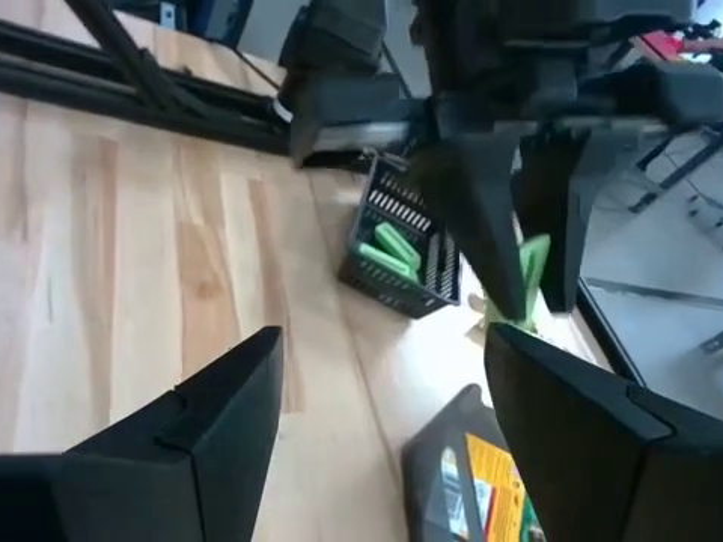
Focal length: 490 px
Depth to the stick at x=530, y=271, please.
Estimated at 20.2 centimeters.
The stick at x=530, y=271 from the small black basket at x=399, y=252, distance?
Best guess: 28.5 centimeters.
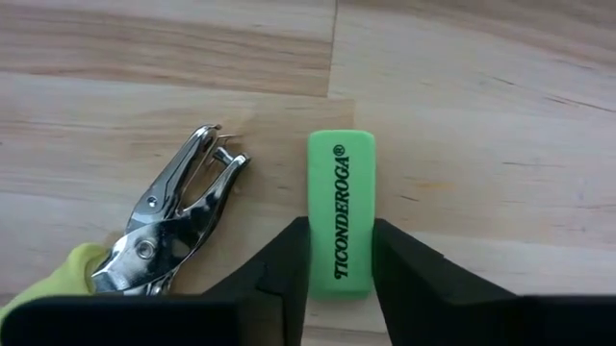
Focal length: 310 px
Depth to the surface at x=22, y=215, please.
Estimated at 11.1 centimeters.
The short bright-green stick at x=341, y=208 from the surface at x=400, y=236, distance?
Best guess: 1.9 centimeters.
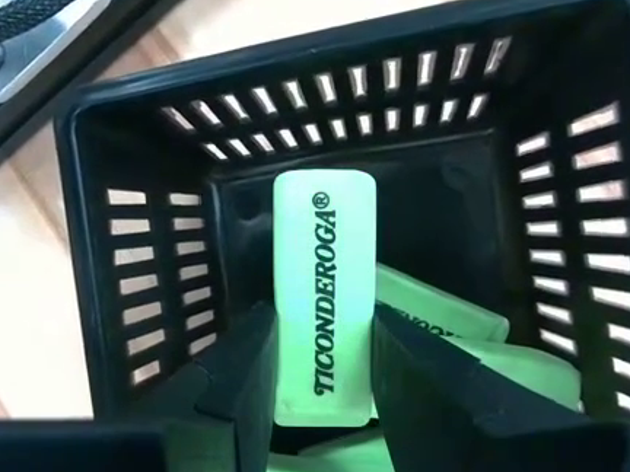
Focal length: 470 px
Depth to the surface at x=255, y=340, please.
Estimated at 8.4 centimeters.
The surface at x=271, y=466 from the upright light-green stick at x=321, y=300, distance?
Best guess: 6.1 centimeters.
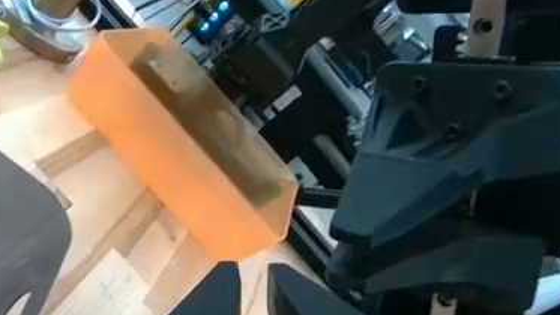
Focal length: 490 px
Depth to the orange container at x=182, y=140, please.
Estimated at 43.4 centimeters.
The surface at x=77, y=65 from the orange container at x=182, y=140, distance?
Best guess: 15.3 centimeters.
